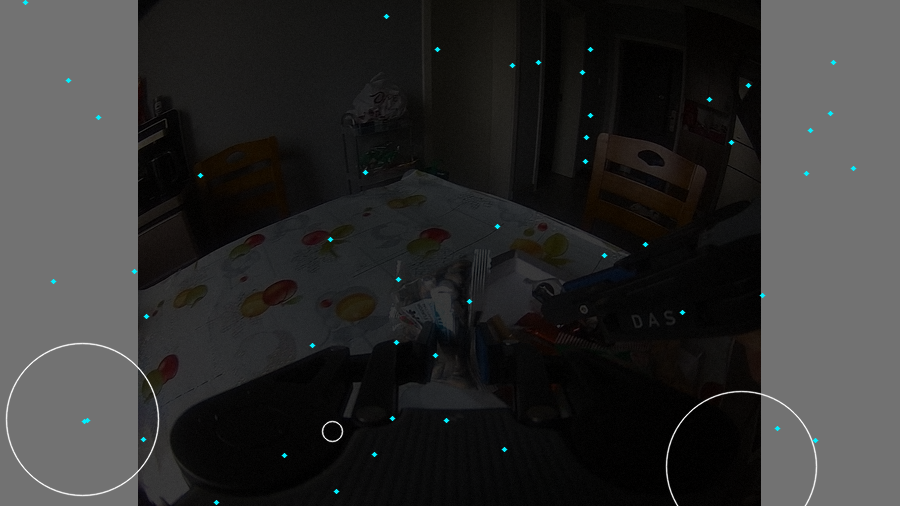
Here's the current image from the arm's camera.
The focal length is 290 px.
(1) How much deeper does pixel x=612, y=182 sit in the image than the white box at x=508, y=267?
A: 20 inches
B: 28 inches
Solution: A
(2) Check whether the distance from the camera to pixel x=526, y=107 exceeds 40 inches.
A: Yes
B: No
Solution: A
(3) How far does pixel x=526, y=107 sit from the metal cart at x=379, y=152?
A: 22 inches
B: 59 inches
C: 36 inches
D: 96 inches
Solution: B
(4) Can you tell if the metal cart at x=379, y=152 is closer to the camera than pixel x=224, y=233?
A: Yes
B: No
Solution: B
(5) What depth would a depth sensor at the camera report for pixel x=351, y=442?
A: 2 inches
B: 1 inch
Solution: A
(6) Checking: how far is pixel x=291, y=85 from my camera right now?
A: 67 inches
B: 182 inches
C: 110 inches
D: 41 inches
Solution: D
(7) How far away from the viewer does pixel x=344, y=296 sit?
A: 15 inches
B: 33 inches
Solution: A
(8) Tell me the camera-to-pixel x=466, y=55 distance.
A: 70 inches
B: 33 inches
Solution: A
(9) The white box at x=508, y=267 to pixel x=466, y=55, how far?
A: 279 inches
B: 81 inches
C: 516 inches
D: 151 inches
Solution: B
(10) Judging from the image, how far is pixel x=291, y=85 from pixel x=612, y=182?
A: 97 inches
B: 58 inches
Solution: B
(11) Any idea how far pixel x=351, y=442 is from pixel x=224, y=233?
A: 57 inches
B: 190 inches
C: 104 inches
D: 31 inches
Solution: A
